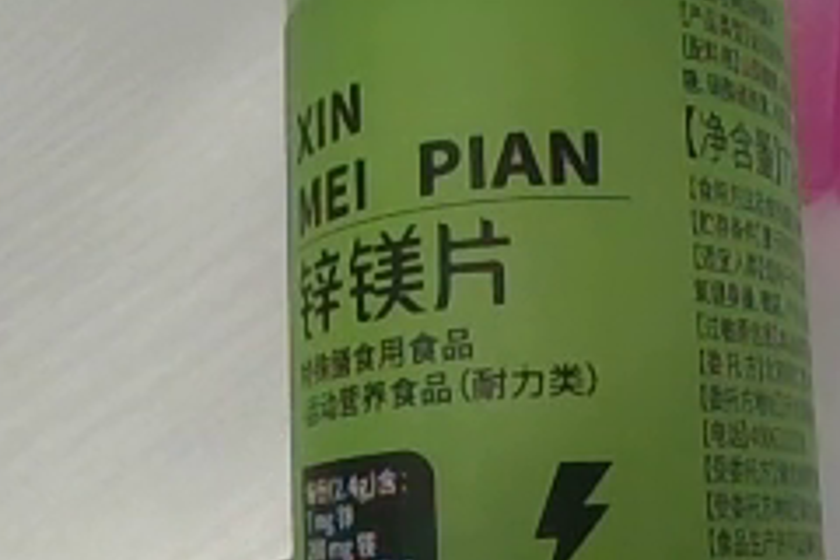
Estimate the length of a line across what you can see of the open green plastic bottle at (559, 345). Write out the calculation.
Physical span ≈ 4.6 cm
Edge pixels: (290, 356), (808, 335)
Apparent span = √((808 − 290)² + (356 − 335)²) = 518 px
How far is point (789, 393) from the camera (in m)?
0.12
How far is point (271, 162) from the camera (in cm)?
22.7
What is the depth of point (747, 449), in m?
0.11
